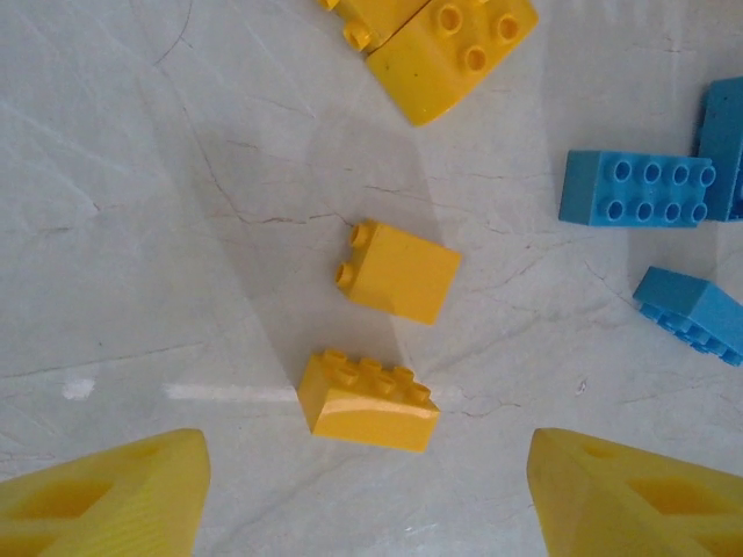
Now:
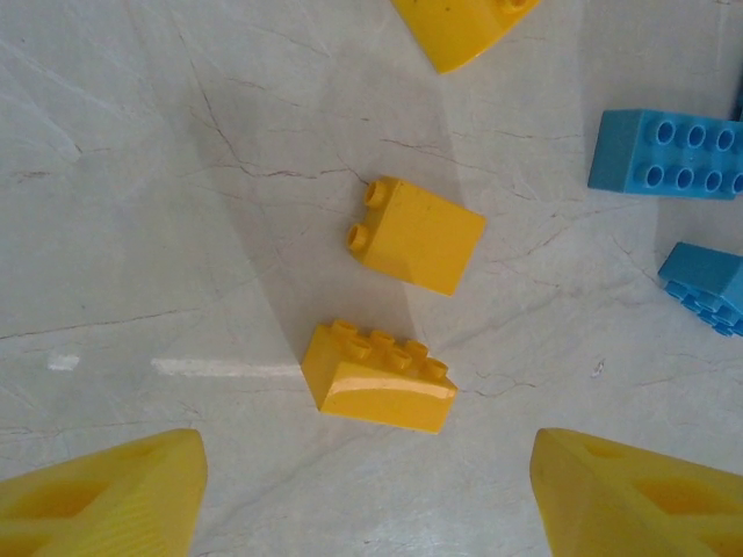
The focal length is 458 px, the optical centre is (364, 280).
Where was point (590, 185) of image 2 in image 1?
[560, 218]
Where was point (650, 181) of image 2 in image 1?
[612, 215]
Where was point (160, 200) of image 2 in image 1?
[167, 247]
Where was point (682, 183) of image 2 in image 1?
[642, 215]
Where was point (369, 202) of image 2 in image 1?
[354, 243]
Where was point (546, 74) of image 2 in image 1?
[512, 122]
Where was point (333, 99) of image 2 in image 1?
[319, 153]
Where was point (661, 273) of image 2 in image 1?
[635, 296]
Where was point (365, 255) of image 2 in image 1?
[351, 291]
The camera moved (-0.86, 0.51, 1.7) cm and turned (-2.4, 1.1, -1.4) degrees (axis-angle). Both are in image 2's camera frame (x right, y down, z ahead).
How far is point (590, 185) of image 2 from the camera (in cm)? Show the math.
In image 1: (560, 218)
Lens distortion: small
Without the rotation = (560, 218) rotated by (2.4, -1.1, 1.4) degrees = (553, 204)
Disparity in x = 553 − 590 = -37 px
Pixels from centre = 553 − 364 = 189 px
Depth = (focal length × move right − pixels from centre × move ahead) ÷ disparity = (458 × (-0.86) − 189 × 1.7) ÷ (-37) = (-393.88 − 321.3) ÷ (-37) = -715.18 ÷ (-37) = 19.3 cm
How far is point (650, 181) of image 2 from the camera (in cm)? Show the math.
In image 1: (612, 215)
Lens distortion: small
Without the rotation = (612, 215) rotated by (2.4, -1.1, 1.4) degrees = (604, 202)
Disparity in x = 604 − 650 = -46 px
Pixels from centre = 604 − 364 = 240 px
Depth = (focal length × move right − pixels from centre × move ahead) ÷ disparity = (458 × (-0.86) − 240 × 1.7) ÷ (-46) = (-393.88 − 408) ÷ (-46) = -801.88 ÷ (-46) = 17.4 cm
